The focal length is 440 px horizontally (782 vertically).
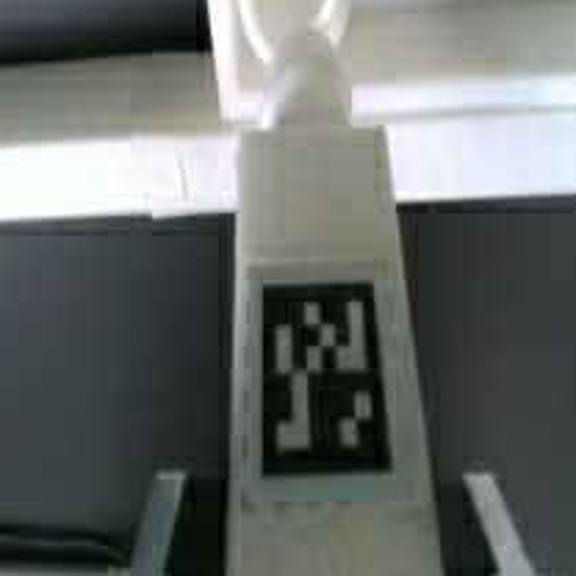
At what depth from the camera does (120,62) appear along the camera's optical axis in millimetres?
168

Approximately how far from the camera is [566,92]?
13.4cm

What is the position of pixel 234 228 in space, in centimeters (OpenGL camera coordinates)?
(-2.6, 1.6, -21.2)

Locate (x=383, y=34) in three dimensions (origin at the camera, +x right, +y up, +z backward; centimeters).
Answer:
(3.2, 4.8, -14.5)

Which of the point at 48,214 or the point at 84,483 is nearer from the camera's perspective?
the point at 48,214

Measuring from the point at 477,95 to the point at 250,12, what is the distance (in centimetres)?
7.2

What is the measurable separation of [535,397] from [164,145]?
0.743ft

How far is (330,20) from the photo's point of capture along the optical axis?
0.436 ft

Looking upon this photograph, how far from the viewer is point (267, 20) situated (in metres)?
0.132

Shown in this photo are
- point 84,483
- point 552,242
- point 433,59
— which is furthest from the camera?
point 84,483

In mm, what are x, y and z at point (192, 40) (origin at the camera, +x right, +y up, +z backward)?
(-37, 54, -167)

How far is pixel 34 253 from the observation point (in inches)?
8.91

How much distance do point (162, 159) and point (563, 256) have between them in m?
0.185

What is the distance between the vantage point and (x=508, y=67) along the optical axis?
13.5 cm

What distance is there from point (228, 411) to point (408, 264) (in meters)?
0.129

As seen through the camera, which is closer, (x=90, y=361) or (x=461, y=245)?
(x=461, y=245)

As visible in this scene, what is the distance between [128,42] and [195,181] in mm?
44

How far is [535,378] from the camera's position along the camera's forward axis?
25.1cm

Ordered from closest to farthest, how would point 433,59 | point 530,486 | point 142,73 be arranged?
point 433,59 < point 142,73 < point 530,486

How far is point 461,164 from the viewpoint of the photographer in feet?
0.482

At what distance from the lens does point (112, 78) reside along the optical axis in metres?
0.164

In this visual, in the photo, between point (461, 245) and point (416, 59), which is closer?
point (416, 59)

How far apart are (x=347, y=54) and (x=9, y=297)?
20.4 cm
